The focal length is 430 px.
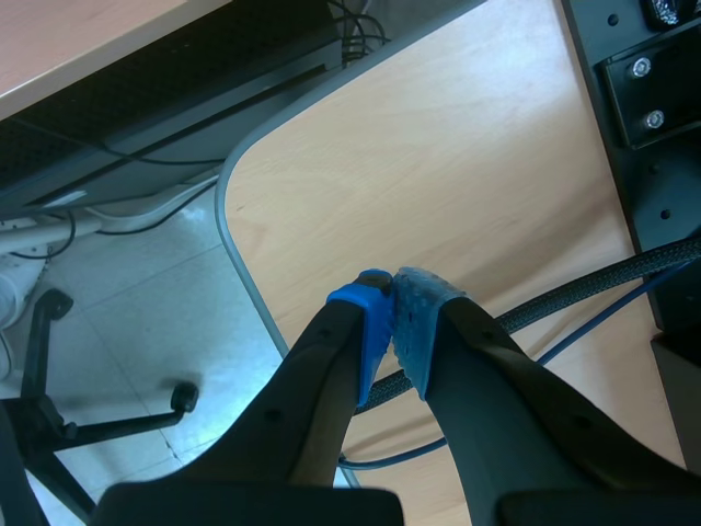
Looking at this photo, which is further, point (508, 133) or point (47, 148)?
point (47, 148)

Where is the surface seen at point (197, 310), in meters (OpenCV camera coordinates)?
(-0.366, 0.092, 1.010)

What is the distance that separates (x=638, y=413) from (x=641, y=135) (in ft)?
0.648

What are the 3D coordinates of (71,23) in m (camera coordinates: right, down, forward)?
(-0.168, -0.147, 0.253)

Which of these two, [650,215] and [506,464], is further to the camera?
[650,215]

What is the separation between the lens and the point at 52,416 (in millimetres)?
863

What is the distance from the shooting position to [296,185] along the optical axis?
0.266 m

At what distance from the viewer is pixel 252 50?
1.329 feet

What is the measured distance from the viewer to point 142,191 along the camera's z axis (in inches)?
31.45

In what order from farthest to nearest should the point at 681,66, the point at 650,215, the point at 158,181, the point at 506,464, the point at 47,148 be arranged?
the point at 158,181, the point at 47,148, the point at 650,215, the point at 681,66, the point at 506,464

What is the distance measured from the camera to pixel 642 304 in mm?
291

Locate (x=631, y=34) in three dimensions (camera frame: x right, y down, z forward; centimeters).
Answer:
(16.0, -13.7, 24.5)

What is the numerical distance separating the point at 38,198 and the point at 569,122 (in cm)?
56.9

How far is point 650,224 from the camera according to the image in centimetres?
27.2

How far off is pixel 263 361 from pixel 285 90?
2.310ft

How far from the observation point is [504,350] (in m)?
0.083

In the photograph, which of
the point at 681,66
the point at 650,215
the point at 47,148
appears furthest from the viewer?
the point at 47,148

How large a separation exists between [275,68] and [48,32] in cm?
20.8

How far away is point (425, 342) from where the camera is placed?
0.106 m

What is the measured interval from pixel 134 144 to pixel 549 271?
0.424 metres

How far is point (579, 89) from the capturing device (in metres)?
0.258

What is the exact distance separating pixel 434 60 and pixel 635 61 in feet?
0.372
